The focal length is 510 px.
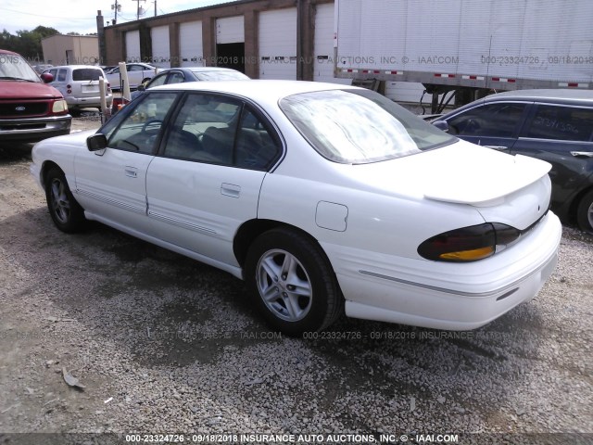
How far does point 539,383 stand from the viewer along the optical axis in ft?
9.23

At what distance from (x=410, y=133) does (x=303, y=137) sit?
2.92 ft

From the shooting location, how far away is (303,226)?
2.91m

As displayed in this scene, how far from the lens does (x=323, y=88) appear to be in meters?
3.71

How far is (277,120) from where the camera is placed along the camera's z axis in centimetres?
318

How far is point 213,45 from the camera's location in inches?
1108

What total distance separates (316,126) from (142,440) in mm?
1994

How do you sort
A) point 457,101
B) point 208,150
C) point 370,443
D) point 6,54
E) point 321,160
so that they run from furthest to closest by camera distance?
point 457,101 → point 6,54 → point 208,150 → point 321,160 → point 370,443

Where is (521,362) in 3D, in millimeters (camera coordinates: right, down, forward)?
(1335, 834, 3002)

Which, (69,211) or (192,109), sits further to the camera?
(69,211)

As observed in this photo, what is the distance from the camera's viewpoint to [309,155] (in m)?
2.97

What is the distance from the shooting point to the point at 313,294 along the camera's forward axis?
297cm

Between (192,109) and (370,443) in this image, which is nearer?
(370,443)

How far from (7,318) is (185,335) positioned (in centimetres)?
129

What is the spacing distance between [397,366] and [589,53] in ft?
29.3

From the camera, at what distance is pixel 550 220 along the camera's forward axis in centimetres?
337

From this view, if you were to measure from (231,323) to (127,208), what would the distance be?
143 centimetres

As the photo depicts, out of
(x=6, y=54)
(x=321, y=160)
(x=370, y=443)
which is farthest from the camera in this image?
(x=6, y=54)

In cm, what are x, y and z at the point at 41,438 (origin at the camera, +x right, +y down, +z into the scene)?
(-121, 103, 240)

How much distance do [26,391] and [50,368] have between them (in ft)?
0.69

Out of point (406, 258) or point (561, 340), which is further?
point (561, 340)

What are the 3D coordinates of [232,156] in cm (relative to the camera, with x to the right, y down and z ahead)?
(-43, -44, 339)

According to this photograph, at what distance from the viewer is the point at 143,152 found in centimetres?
402
